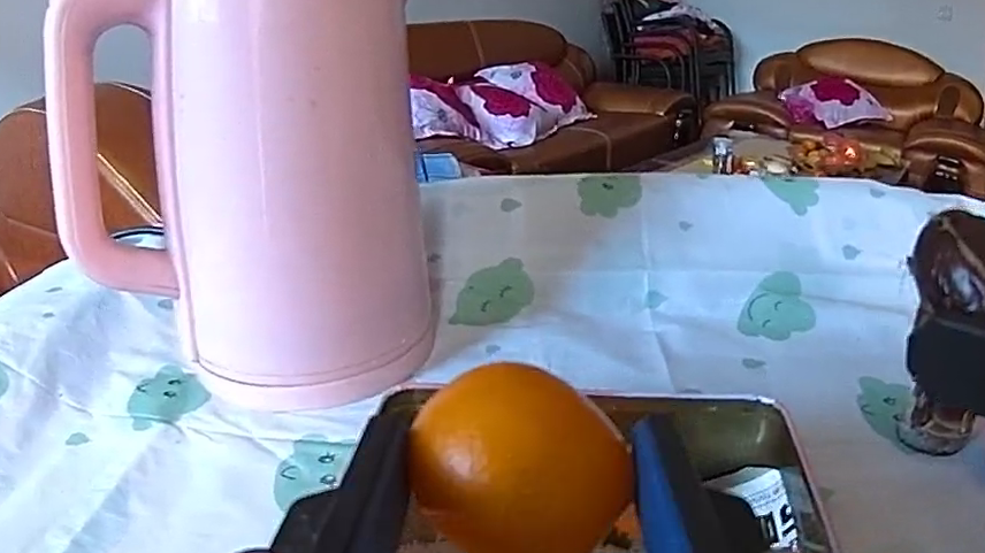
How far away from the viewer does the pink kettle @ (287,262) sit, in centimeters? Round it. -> I'd estimate 31cm.
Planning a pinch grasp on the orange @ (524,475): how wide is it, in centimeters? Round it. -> Around 4cm across.
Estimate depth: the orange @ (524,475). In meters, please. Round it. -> About 0.11m.
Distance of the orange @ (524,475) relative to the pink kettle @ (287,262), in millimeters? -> Around 234mm.
